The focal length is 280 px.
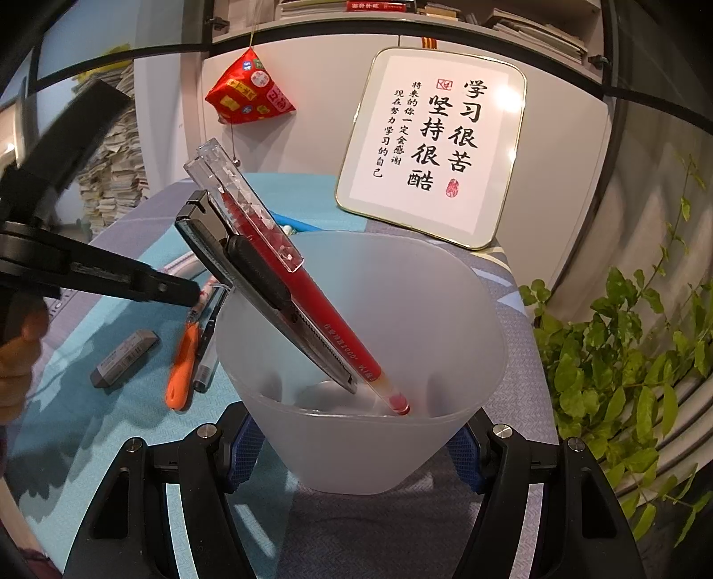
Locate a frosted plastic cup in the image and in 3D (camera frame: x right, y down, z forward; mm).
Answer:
(379, 446), at (6, 33, 58)

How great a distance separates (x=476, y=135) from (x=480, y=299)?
0.254 m

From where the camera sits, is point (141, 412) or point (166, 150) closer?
point (141, 412)

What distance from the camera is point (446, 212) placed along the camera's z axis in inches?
10.62

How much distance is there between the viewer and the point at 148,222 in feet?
1.012

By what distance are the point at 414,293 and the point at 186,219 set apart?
78 millimetres

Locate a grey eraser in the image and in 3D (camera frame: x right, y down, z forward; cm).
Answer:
(125, 356), at (-16.1, 3.7, 14.1)

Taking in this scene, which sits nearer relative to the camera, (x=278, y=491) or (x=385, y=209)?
(x=278, y=491)

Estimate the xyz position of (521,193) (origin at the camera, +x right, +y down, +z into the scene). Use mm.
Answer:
(402, -267, 537)

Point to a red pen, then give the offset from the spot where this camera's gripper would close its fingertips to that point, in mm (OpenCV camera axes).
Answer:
(312, 290), offset (-13, -40, -54)

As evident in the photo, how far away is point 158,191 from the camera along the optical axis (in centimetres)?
67.5

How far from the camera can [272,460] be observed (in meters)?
0.117

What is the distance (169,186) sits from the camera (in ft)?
1.397

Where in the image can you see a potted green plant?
(624, 379)

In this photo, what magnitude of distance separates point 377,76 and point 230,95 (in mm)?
340

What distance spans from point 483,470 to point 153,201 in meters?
0.553

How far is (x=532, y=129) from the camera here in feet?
1.392

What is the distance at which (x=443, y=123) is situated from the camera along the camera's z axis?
0.801 ft

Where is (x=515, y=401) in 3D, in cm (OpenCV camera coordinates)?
(10.2, 6.1, 14.5)

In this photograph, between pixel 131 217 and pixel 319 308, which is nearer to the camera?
pixel 319 308

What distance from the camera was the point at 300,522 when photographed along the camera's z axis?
9.5cm

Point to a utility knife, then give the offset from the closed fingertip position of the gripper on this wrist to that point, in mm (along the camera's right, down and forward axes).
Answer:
[259,276], offset (-24, -43, -66)
